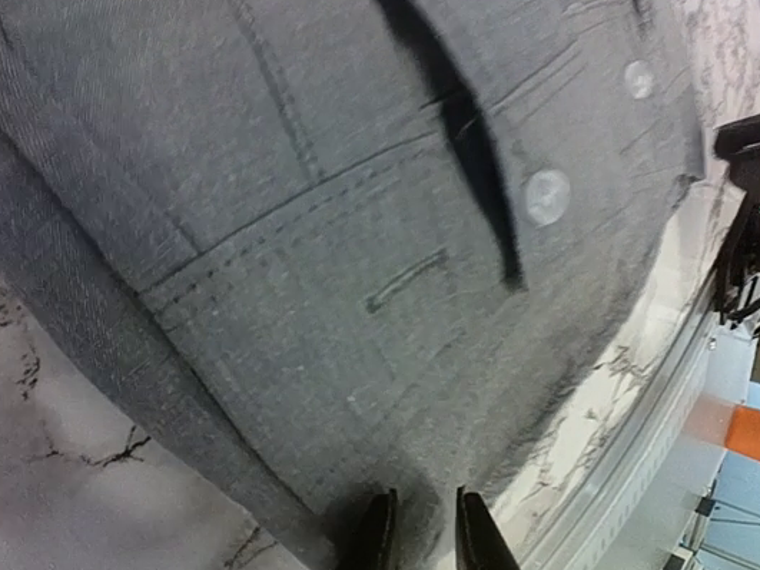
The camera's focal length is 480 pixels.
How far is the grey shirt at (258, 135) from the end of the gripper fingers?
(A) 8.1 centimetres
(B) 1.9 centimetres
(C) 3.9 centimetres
A

